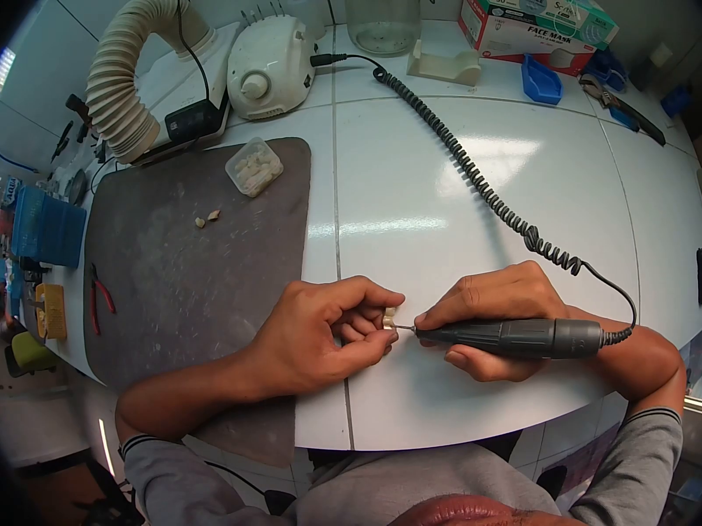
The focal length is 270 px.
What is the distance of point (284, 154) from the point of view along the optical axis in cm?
28.2

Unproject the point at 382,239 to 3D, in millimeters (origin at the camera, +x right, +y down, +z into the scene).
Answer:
(30, -23, 261)

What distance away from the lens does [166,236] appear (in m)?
0.296

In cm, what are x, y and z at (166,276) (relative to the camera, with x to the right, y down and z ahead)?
(-24.0, 2.0, 28.9)

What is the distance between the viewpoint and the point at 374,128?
274mm

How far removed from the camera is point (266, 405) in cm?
25.2

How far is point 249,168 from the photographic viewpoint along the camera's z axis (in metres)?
0.277

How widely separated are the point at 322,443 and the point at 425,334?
0.588 ft

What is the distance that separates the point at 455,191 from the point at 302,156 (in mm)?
167

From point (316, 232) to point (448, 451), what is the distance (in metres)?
0.353

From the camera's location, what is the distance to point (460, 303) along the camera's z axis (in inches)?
6.76

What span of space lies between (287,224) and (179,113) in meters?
0.208

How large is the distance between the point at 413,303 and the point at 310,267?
0.106 meters

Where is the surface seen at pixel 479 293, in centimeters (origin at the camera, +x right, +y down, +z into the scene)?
(8.6, 2.1, 16.6)

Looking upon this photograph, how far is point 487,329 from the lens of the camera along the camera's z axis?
165mm

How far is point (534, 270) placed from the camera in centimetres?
16.6

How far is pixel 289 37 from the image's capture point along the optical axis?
0.744 feet
